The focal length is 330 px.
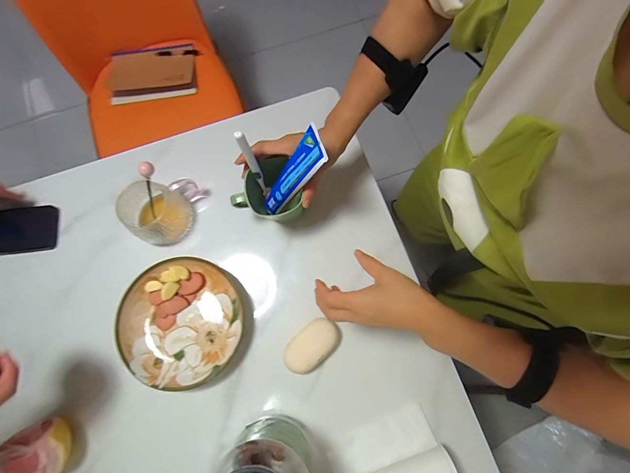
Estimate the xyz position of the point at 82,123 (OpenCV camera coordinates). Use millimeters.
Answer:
(-1135, -552, 1595)

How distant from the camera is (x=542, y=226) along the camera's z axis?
24.7 cm

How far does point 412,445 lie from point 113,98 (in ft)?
3.708

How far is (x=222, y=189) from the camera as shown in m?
0.645

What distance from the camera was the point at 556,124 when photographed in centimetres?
19.8

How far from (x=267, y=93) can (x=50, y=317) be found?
4.423 ft

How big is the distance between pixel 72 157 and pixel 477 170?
200.2cm

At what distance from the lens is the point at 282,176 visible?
1.521 ft

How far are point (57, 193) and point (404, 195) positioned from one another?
667 millimetres

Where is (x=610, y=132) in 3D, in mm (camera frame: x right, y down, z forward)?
(161, -56, 177)

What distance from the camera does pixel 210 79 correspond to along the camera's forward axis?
110.1 cm

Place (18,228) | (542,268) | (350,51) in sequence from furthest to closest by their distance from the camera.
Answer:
(350,51), (18,228), (542,268)

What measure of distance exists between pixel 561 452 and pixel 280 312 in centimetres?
68.2

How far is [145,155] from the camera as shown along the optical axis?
1.979 feet

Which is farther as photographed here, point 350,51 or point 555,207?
point 350,51

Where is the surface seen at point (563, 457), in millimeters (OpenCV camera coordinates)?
(518, 460, 673)

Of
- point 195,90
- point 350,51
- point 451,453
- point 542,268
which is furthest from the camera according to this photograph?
point 350,51

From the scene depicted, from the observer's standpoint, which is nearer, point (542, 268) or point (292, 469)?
point (542, 268)

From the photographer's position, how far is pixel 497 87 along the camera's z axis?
0.810 ft

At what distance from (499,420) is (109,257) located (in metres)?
0.902

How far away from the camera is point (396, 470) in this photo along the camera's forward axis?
18.15 inches

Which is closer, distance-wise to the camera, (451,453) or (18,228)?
(451,453)

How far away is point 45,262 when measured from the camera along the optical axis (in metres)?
0.565
